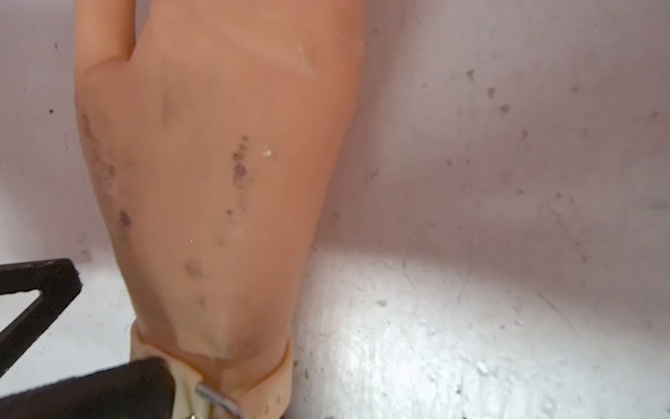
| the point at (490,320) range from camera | 5 in. |
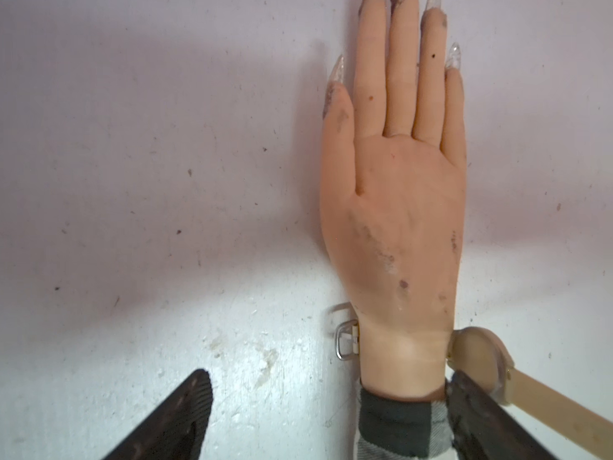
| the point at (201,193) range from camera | 5 in. |
